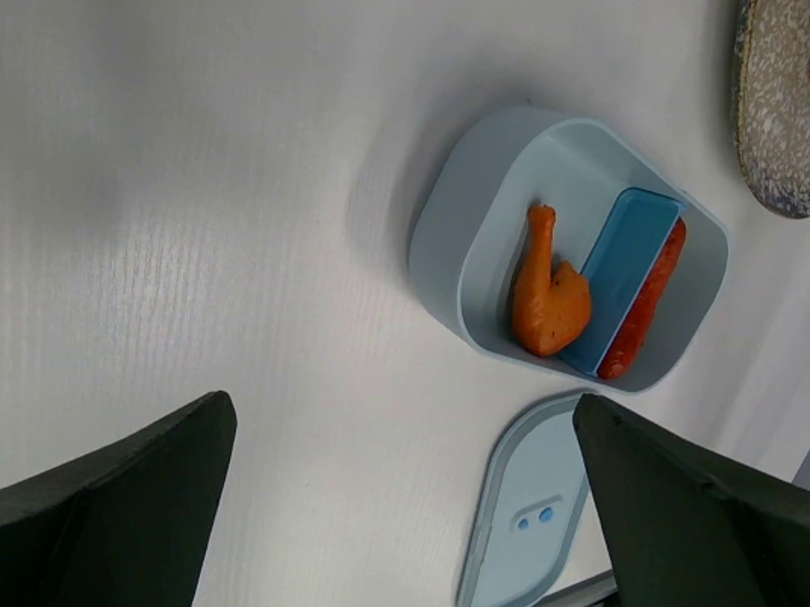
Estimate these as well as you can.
With a dark bar growing down from the image's top, would the red sausage stay uncovered longer than the lid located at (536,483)?
a. yes
b. no
b. no
Taking the top-left corner as the origin, which would have the maximum y pixel coordinate, the red sausage or the lid?
a. the lid
b. the red sausage
a. the lid
To make the centring error on the lid worse, should the camera be rotated left or right?
a. right
b. left
b. left
